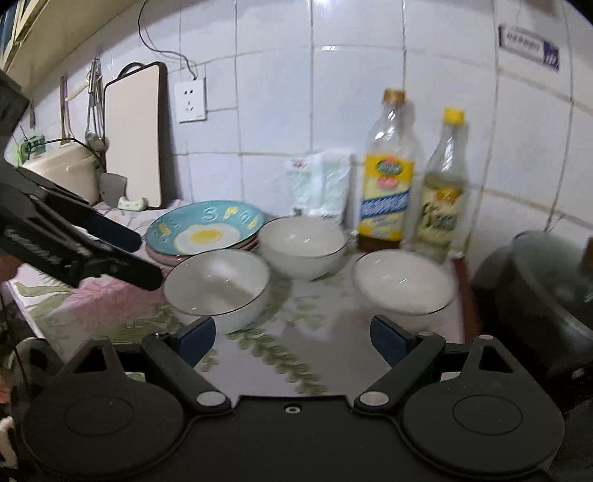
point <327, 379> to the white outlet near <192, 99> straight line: 22.6 inches
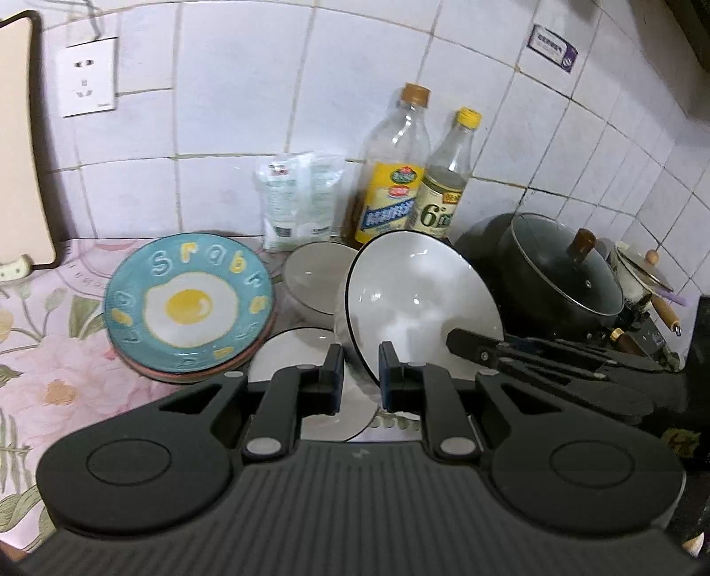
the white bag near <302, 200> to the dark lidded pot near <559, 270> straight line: 15.2 inches
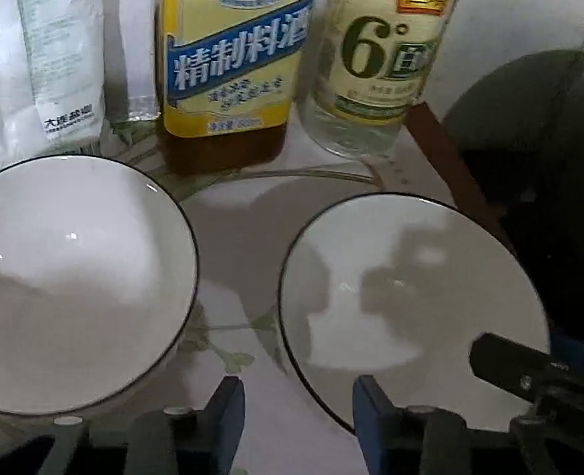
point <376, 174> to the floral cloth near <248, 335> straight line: 5.4 inches
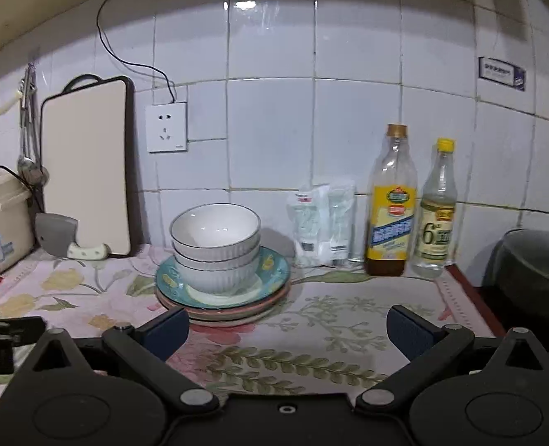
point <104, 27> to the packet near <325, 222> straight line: 24.4 inches
